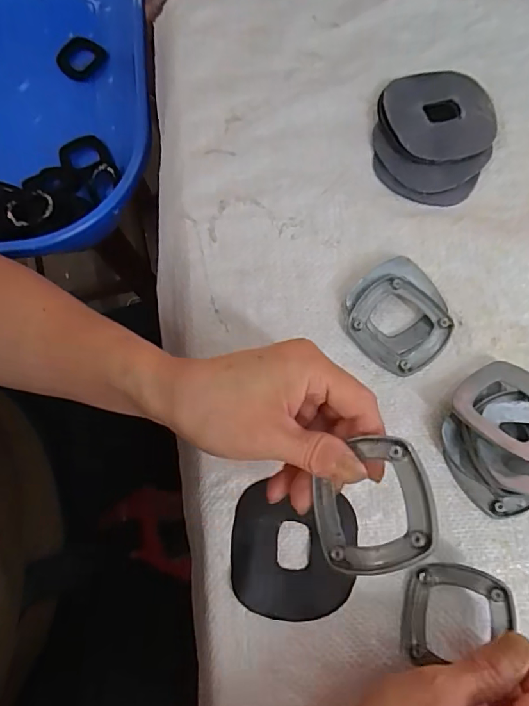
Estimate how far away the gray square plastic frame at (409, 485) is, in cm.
22.6
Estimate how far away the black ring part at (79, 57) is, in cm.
67.8
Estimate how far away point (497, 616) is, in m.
0.265
